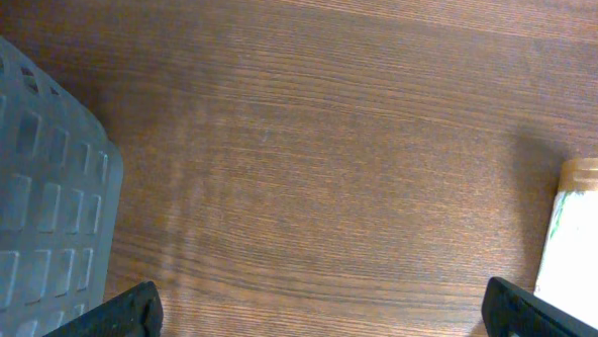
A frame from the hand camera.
Please tell me the depth of the grey basket at x=62, y=165 as seen from the camera. Reply in plain English. Answer: It's 7.8 inches away.
Do I correct left or right to get aligned with the grey basket at x=62, y=165? Reply in plain English. Answer: Looks like left.
